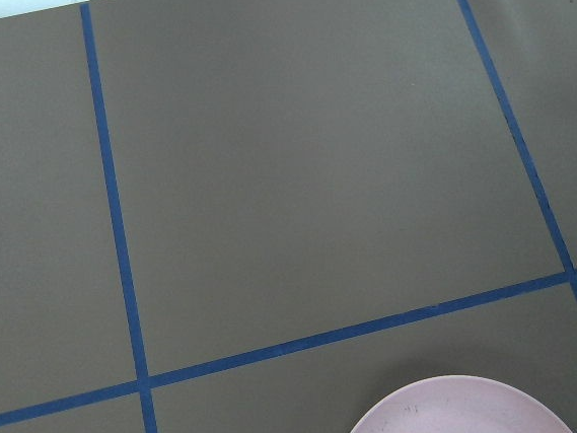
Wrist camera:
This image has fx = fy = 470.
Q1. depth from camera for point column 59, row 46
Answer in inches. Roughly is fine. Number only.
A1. 20

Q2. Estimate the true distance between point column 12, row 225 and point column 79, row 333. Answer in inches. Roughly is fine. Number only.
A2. 5

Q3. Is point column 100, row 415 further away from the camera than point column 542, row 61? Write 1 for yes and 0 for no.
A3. 0

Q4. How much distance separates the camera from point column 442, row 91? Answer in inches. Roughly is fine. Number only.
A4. 19

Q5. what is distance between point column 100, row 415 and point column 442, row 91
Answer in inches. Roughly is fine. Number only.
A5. 18

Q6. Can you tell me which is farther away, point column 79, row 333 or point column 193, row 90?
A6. point column 193, row 90

